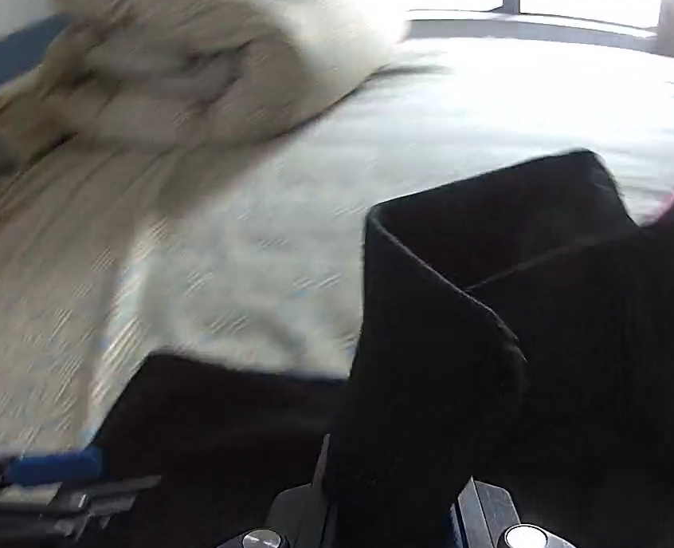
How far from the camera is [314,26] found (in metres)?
0.683

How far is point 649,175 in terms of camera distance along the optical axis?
522 millimetres

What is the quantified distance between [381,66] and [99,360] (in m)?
0.835

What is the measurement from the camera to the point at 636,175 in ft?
1.711

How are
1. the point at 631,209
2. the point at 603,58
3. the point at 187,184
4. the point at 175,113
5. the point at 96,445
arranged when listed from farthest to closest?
the point at 603,58
the point at 175,113
the point at 187,184
the point at 631,209
the point at 96,445

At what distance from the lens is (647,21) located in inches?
64.06

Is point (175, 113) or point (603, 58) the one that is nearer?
point (175, 113)

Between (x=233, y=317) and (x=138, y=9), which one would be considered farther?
(x=138, y=9)

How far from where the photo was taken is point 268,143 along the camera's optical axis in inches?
28.59

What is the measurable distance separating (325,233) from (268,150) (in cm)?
26.8

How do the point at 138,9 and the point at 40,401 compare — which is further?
the point at 138,9

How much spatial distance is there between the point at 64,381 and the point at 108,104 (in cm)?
65.4

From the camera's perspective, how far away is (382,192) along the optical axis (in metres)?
0.553

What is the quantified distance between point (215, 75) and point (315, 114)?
17.6cm

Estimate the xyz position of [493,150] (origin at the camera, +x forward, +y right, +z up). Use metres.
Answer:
(0.616, 0.204, 0.168)

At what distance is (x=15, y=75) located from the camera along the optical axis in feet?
3.608

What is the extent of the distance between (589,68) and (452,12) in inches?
52.55

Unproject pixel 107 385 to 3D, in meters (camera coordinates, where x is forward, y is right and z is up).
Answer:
(0.373, -0.195, -0.088)

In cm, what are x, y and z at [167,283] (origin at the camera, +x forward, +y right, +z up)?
(47.0, -16.9, -0.7)

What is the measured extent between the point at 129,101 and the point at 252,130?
0.293 meters

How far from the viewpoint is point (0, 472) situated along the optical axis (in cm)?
19.2

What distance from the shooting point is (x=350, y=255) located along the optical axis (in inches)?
18.06

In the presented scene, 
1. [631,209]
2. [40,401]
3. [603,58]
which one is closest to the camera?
[40,401]
